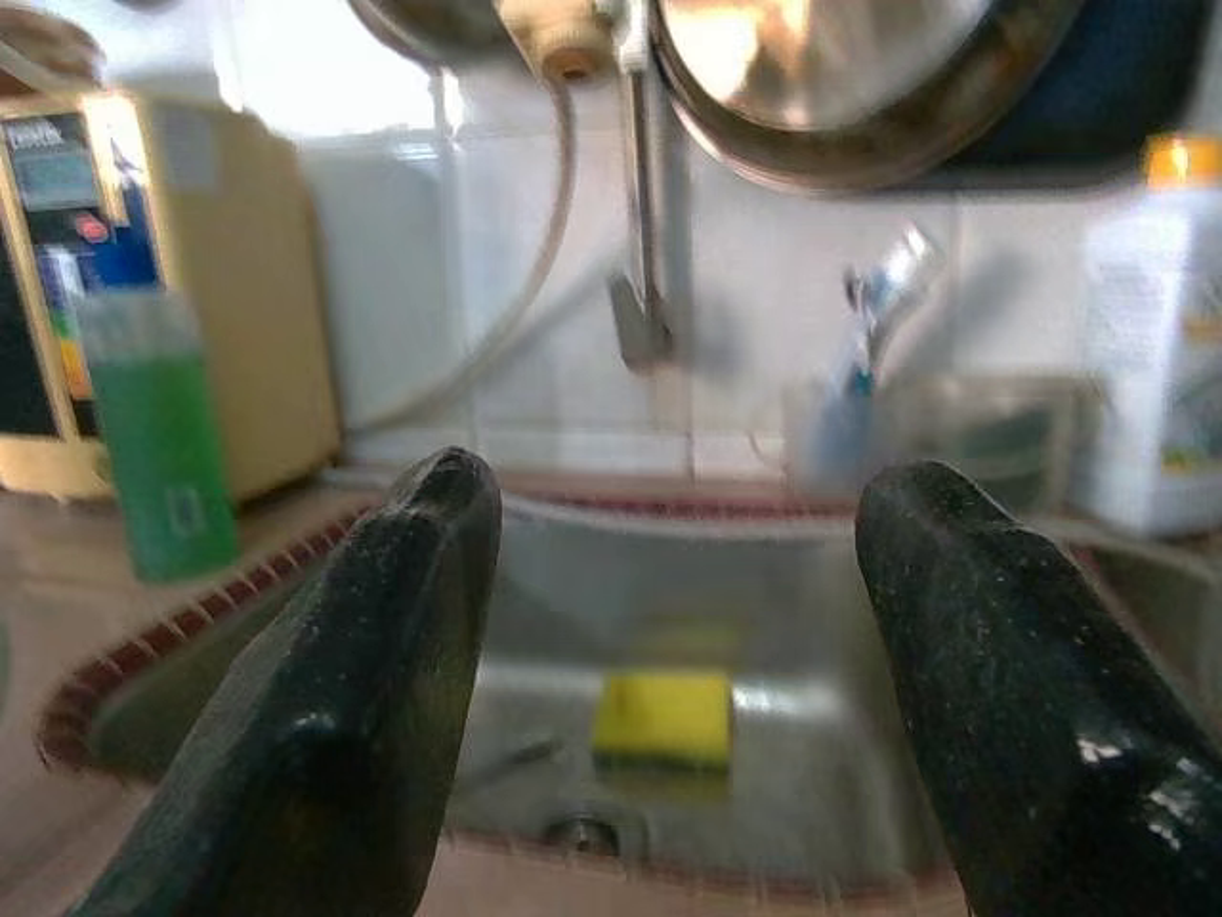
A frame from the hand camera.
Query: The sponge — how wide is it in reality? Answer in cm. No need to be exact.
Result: 7 cm
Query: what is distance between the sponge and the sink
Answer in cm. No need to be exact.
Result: 7 cm
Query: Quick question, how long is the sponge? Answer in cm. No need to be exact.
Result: 10 cm
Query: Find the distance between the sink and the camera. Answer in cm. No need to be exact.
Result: 56 cm
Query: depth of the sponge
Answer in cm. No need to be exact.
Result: 54 cm
